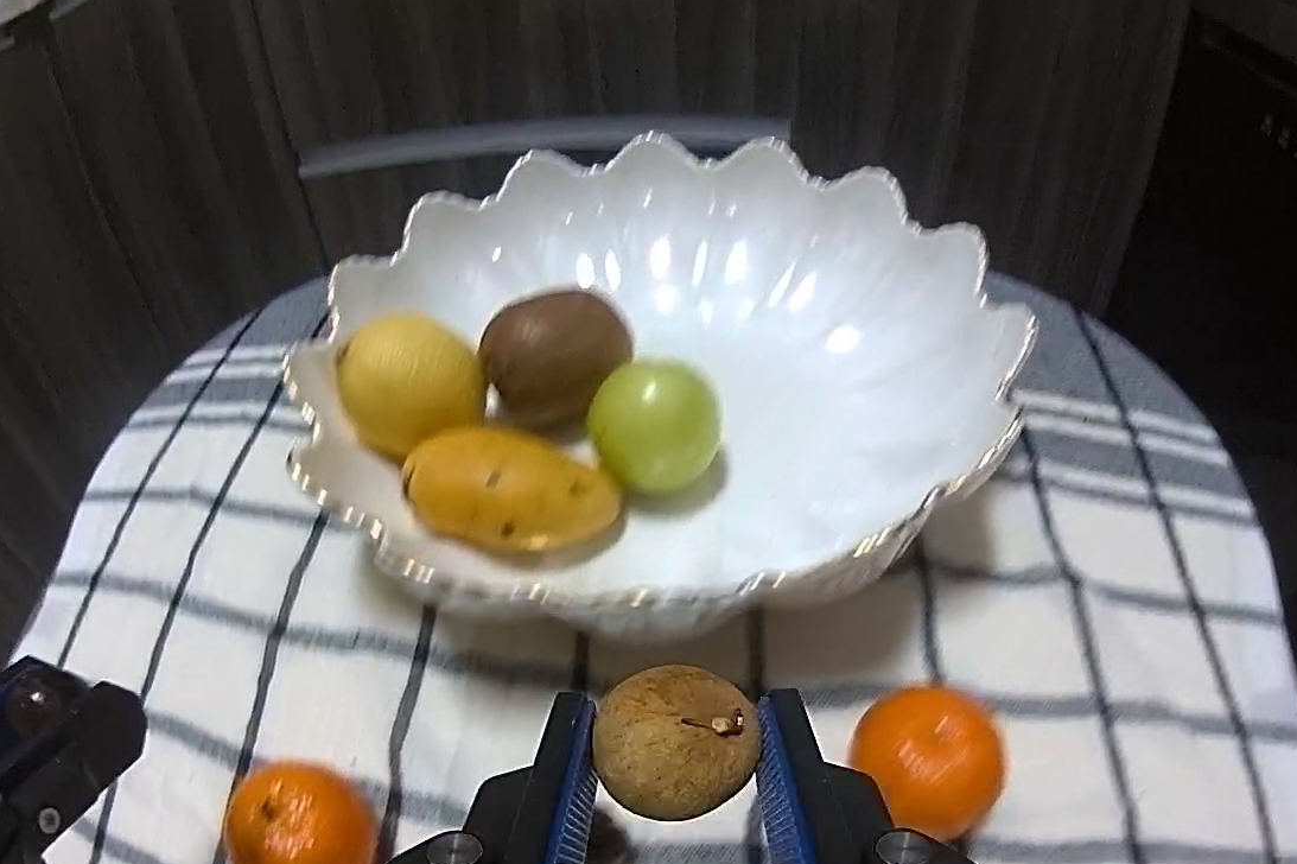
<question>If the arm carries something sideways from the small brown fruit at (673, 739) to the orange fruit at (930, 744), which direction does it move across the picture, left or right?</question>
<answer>right</answer>
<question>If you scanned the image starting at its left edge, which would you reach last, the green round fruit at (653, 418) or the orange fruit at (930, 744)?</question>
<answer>the orange fruit</answer>
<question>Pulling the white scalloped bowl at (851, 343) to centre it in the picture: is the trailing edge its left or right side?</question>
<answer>right</answer>
